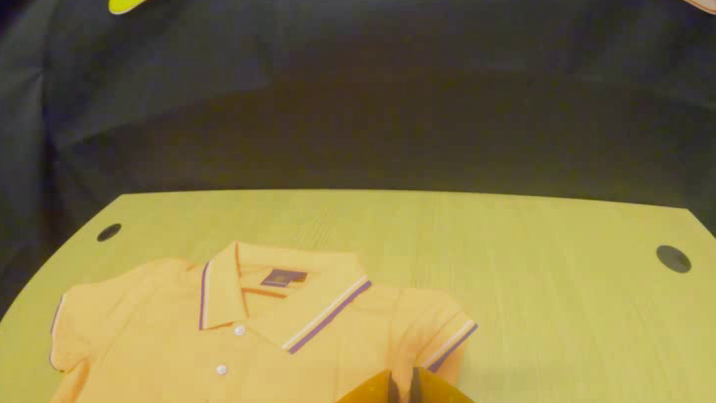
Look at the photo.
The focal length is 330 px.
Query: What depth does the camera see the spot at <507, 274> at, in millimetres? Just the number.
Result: 261
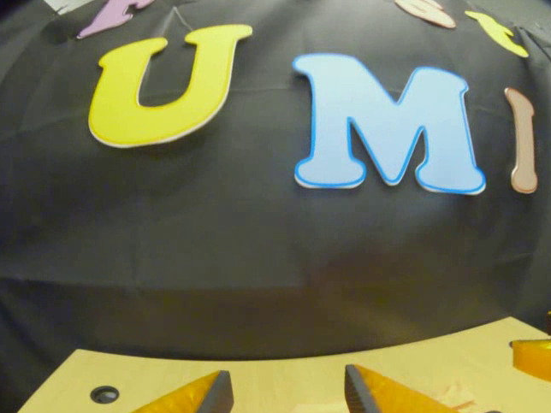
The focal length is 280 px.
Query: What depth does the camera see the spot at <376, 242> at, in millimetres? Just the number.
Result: 474
